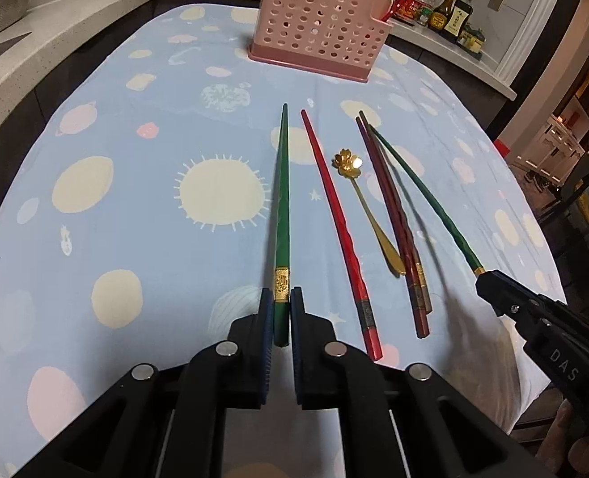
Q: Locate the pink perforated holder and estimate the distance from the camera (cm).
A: (319,38), 29.0 cm
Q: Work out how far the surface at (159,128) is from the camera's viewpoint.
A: around 19.9 cm
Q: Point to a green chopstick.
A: (281,201)
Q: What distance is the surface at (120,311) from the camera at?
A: around 12.6 cm
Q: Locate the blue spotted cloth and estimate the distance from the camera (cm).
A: (124,224), 15.1 cm
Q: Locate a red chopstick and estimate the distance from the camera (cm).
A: (336,220), 19.9 cm
